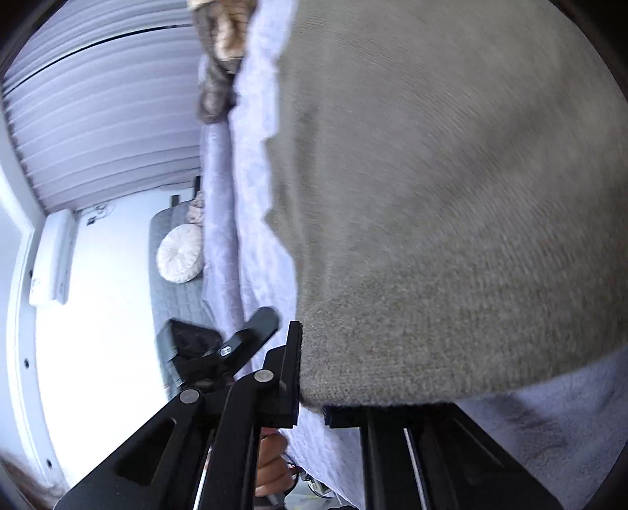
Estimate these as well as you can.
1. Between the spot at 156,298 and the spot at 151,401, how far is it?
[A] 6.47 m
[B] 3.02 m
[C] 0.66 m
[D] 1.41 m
C
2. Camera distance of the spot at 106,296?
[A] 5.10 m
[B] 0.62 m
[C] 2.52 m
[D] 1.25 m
D
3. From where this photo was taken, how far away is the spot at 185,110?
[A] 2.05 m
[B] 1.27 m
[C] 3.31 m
B
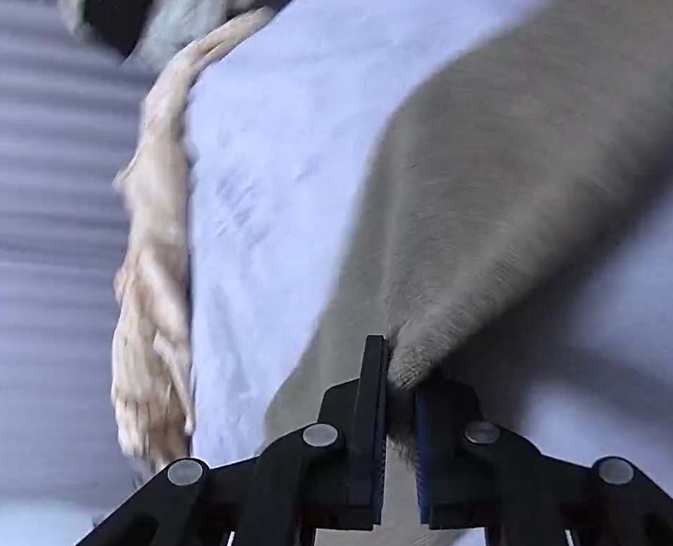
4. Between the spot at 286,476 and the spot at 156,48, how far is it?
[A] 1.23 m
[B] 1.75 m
B
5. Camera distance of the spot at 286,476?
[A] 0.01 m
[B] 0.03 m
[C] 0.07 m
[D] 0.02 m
C
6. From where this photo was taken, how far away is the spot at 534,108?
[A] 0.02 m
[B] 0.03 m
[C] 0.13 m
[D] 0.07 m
C
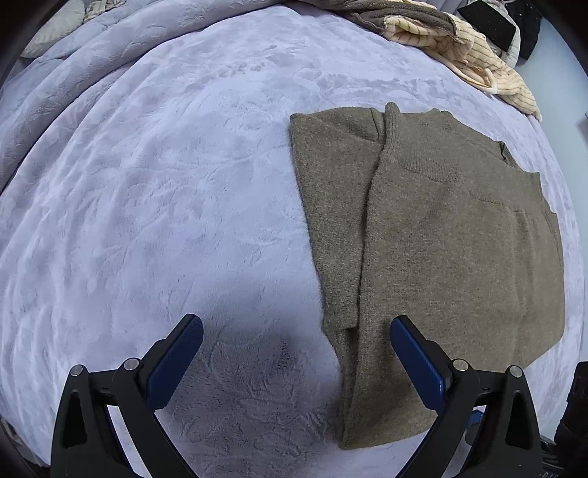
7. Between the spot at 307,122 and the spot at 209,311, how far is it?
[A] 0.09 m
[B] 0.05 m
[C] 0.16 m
C
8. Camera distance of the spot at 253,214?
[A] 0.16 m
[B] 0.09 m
A
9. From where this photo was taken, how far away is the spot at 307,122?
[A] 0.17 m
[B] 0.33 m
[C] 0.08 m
A
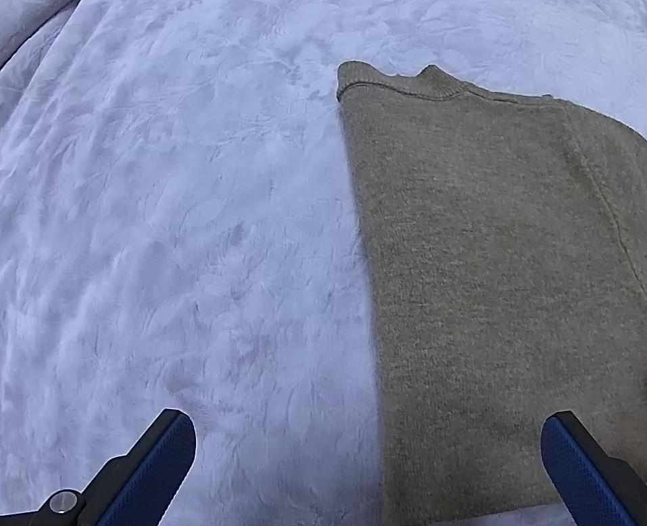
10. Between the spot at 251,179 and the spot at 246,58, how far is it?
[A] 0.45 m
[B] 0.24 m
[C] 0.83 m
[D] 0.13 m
D
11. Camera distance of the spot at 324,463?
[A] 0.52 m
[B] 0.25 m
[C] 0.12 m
B
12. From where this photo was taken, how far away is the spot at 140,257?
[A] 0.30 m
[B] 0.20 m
A
